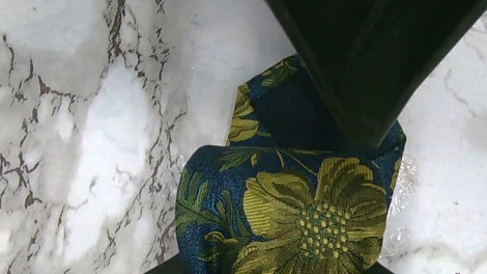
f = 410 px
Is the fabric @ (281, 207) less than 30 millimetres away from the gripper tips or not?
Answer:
Nope.
